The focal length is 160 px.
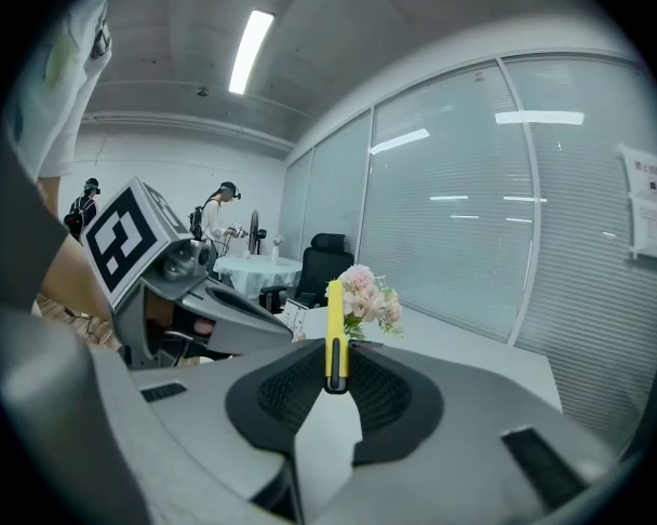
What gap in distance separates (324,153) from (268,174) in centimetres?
156.3

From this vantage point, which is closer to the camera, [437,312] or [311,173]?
[437,312]

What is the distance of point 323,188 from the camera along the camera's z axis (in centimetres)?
176.3

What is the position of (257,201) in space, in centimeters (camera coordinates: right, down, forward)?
(-132.6, -113.0, 280.3)

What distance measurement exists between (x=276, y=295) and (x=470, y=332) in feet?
4.442

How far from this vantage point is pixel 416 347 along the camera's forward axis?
520 mm

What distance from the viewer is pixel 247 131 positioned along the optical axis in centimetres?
212.5

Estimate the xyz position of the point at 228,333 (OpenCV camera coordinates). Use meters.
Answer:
(-0.076, 0.054, 0.108)

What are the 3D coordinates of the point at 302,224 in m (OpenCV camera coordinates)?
(-0.364, -0.524, 2.178)

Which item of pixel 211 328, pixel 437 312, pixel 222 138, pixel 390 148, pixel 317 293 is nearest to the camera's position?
pixel 211 328

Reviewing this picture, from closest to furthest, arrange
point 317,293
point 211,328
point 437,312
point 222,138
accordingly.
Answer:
point 211,328 < point 437,312 < point 317,293 < point 222,138

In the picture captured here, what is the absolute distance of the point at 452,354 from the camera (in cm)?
45.8

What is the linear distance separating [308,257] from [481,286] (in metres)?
1.327

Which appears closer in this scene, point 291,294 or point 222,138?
point 291,294

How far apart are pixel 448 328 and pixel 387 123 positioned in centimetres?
150.7

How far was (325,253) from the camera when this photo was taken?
1.450 m

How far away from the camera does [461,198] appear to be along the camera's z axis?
66.5 cm

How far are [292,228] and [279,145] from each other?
166.1 cm

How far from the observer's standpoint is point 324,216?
1.721 metres

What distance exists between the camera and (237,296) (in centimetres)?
16.3

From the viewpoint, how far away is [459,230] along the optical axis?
2.256ft

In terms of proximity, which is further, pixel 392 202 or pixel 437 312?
pixel 392 202

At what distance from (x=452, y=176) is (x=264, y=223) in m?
2.923
